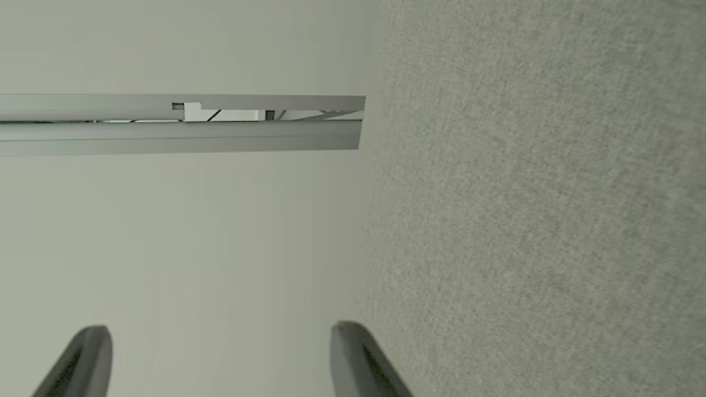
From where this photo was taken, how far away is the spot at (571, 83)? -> 201 mm.
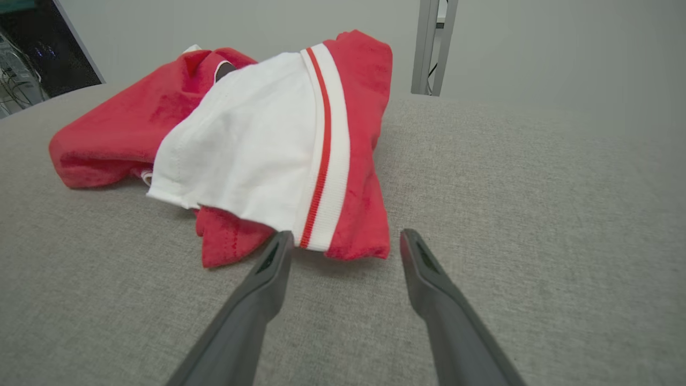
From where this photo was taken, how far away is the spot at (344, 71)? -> 158 mm.
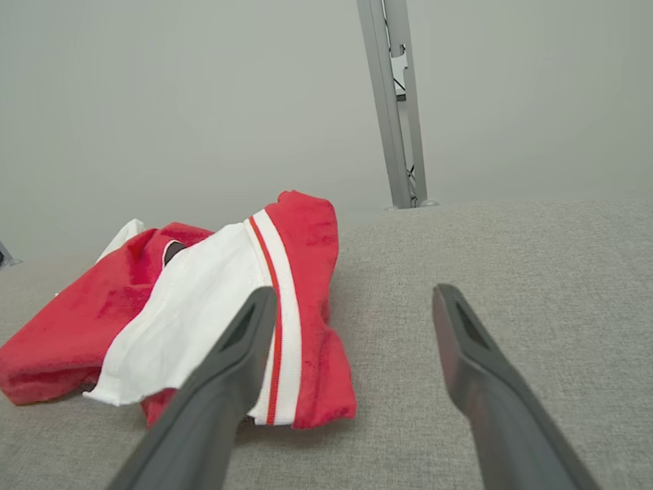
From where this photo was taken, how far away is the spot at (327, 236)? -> 261 mm.
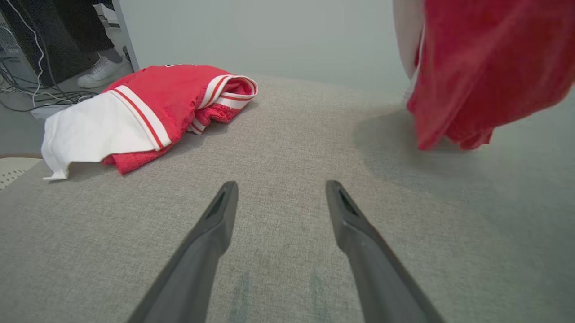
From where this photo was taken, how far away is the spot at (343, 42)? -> 621 mm.
